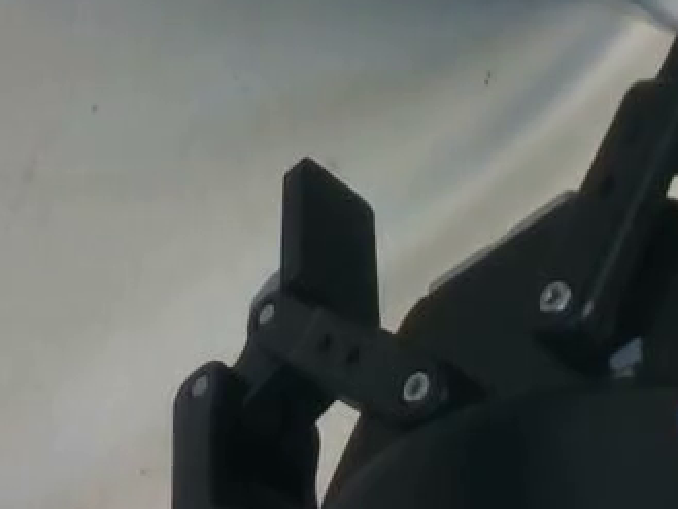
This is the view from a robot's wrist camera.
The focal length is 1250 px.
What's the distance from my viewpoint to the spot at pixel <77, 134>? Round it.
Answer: About 51 centimeters
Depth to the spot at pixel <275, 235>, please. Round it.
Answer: About 56 centimeters
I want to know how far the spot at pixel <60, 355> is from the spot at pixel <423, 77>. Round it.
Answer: About 20 centimeters
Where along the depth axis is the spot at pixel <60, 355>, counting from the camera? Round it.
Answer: About 55 centimeters
